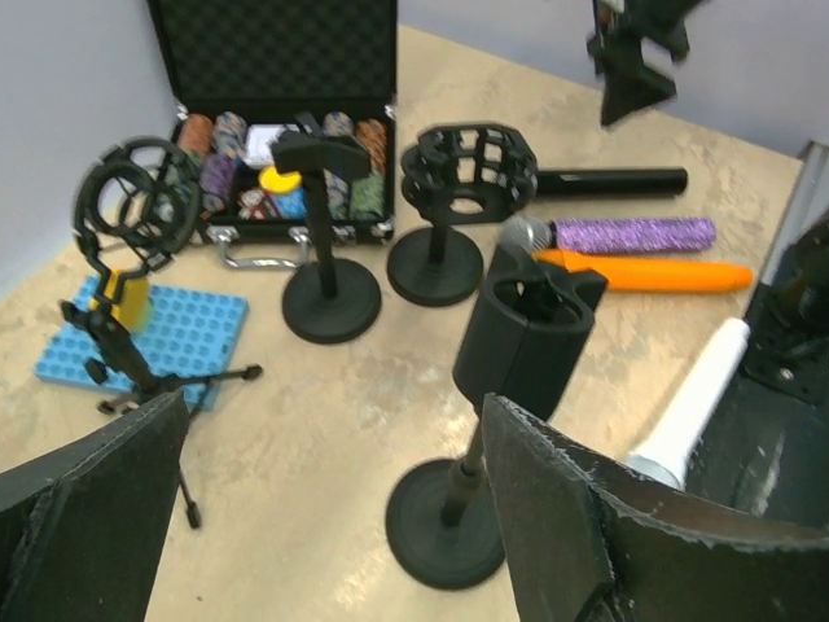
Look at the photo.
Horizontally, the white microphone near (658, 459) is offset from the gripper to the right.
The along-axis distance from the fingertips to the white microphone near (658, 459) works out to 13.7 cm.
